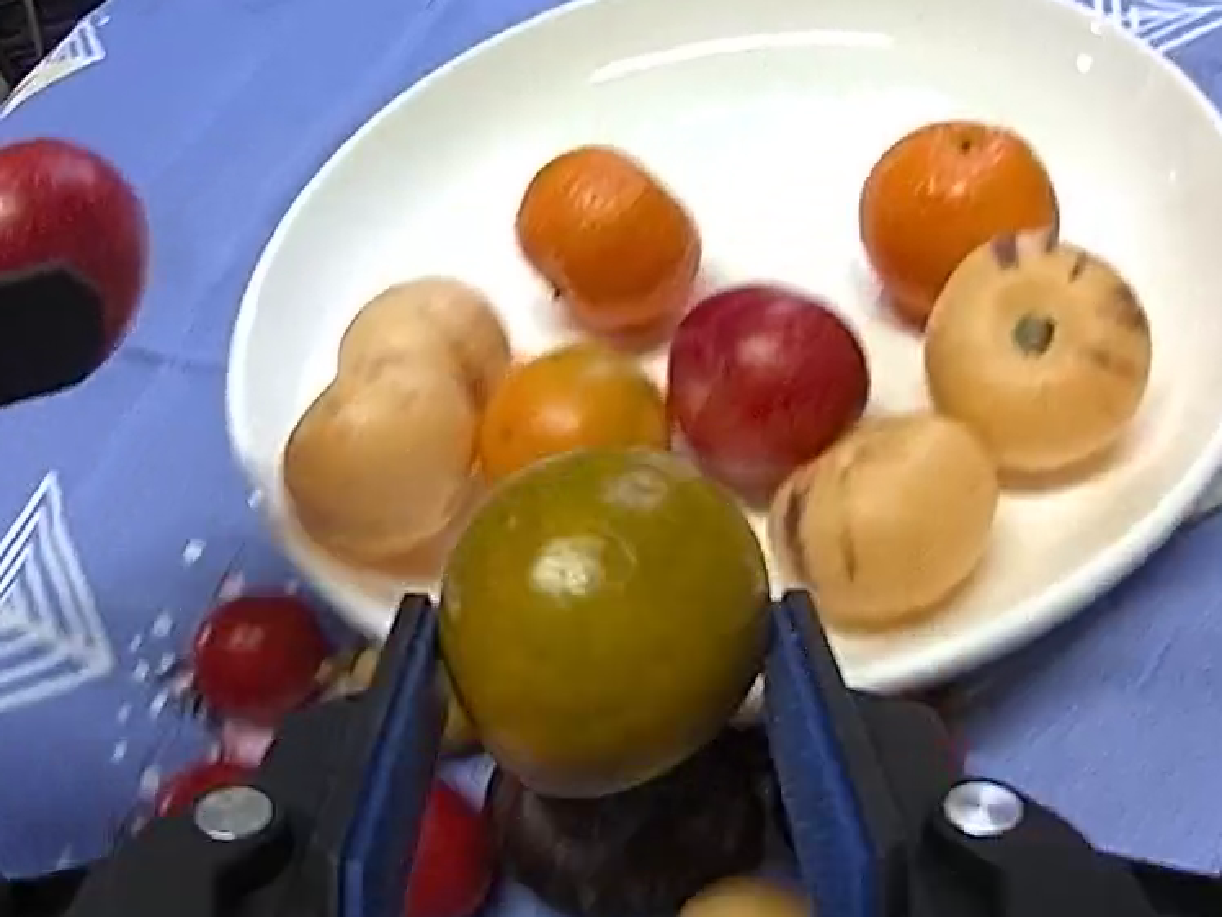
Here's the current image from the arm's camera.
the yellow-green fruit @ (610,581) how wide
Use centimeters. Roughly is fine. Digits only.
4
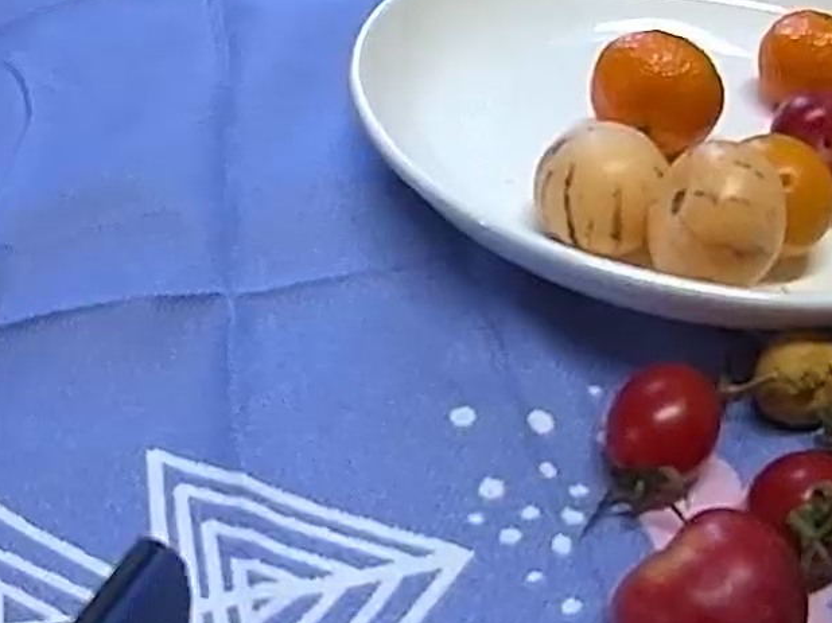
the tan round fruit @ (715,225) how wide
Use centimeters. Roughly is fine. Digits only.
3
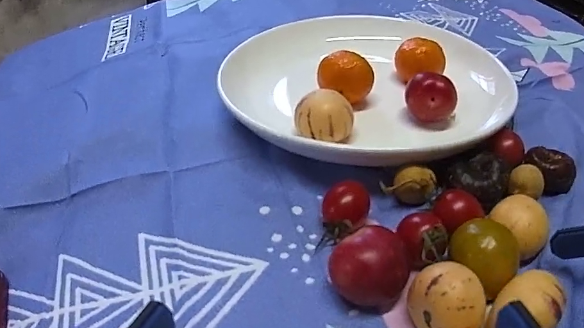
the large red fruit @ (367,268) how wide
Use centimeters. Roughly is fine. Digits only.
4
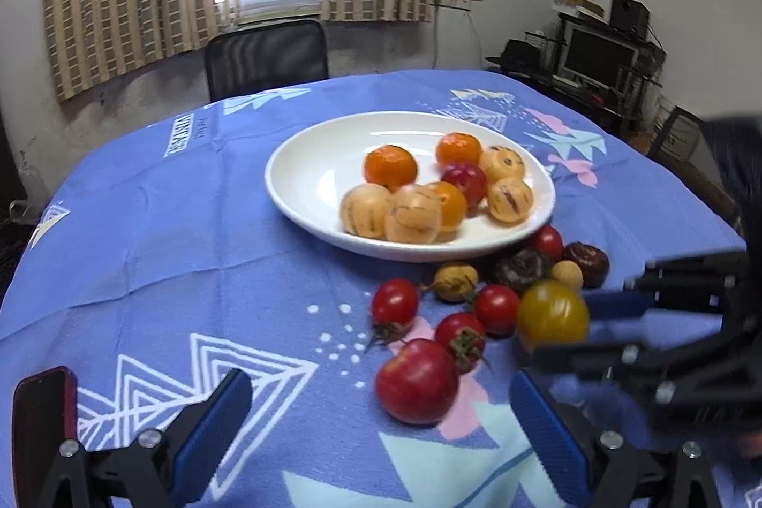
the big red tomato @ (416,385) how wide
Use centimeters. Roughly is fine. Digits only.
4
